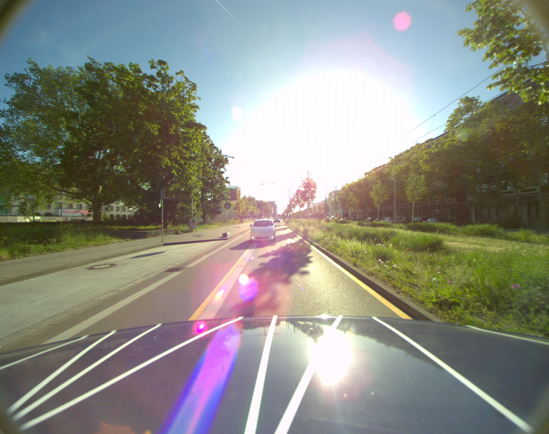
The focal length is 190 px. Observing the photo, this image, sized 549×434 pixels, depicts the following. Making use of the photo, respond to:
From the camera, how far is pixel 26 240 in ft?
26.6

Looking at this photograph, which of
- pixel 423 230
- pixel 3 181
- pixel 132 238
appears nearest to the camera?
pixel 132 238

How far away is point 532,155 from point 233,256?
37.9 metres

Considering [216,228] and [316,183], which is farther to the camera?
[216,228]

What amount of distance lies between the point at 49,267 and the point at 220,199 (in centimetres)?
3105

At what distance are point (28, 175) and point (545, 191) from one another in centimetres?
6412

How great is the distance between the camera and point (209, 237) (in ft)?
51.7

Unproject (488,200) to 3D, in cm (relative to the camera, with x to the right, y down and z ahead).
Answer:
(2925, -251, 2652)

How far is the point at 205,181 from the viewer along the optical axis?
113 ft

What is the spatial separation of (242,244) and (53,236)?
8811 mm

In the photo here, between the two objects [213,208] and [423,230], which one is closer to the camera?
[423,230]

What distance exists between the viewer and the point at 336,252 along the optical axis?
25.6 ft

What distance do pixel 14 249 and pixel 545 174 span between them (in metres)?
50.6

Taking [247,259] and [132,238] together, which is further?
[132,238]

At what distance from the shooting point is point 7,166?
23.5 m

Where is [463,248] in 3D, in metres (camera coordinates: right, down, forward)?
(7.51, 1.16, 7.72)

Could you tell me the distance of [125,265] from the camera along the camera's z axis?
7313 millimetres

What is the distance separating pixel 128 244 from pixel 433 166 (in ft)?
129

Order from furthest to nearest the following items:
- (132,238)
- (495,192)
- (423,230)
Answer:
1. (495,192)
2. (423,230)
3. (132,238)

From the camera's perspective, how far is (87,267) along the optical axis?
6.76 metres

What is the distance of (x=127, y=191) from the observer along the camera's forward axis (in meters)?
13.4

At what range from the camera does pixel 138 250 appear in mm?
9726

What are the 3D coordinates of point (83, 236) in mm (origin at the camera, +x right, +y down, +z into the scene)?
(-10141, 904, 10198)
